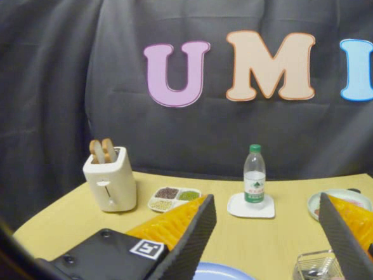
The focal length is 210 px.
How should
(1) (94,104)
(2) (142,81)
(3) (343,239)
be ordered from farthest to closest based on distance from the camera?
(1) (94,104) > (2) (142,81) > (3) (343,239)

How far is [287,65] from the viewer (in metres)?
0.677

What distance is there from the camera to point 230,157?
2.785 feet

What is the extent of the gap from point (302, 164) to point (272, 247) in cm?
49.4

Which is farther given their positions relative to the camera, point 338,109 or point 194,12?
point 194,12

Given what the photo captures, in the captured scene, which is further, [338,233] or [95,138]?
[95,138]

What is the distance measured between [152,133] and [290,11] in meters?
0.850

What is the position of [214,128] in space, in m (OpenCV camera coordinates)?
(0.114, -0.053, 0.840)

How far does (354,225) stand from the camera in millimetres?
76

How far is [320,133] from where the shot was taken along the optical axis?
696 mm

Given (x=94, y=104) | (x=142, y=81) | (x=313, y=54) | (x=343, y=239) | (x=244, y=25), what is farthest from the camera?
(x=94, y=104)

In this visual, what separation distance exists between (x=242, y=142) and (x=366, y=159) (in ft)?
1.815

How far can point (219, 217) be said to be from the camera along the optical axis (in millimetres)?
564

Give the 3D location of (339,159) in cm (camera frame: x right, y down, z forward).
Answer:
(60.6, 11.2, 67.6)

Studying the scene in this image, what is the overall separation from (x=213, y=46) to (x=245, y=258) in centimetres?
82.1

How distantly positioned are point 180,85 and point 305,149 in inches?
23.67

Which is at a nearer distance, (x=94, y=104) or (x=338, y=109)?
(x=338, y=109)

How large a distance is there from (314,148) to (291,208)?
0.346 m

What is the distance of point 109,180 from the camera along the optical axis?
555 mm

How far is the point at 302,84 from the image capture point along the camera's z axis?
674 millimetres

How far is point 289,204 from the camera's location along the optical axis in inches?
22.11

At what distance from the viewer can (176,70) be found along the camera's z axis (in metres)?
0.836

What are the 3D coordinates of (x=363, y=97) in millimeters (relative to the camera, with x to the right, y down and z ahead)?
(695, -188, 590)
